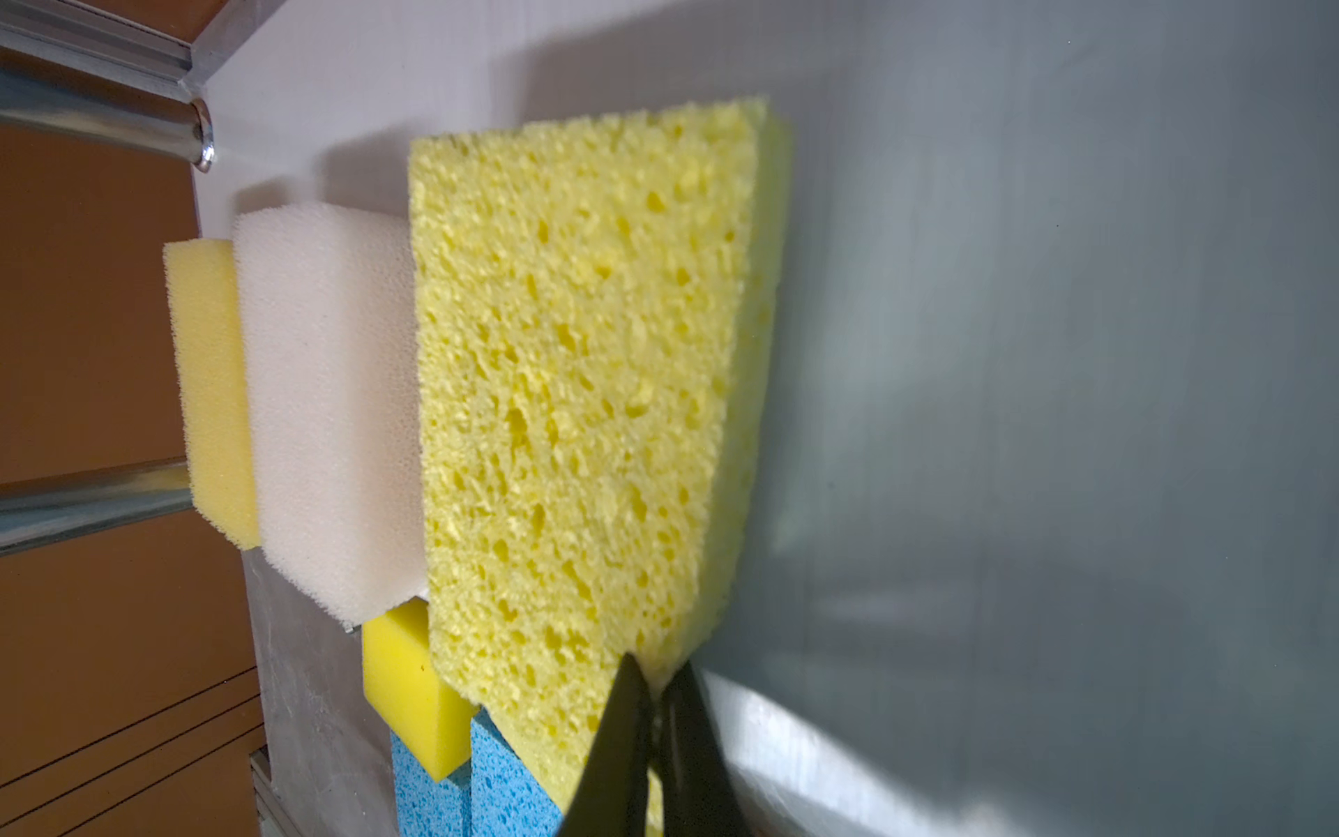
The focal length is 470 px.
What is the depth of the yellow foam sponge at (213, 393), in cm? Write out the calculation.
Real size ≈ 11.2 cm
Opposite edges: (196, 240), (230, 540)
Apparent size = √((230 - 196)² + (540 - 240)²) = 302 px
Depth = focal length × real size / apparent size = 470 × 11.2 / 302 = 17.4 cm
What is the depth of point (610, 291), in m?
0.071
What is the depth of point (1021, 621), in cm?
6.8
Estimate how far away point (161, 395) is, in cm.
47.6
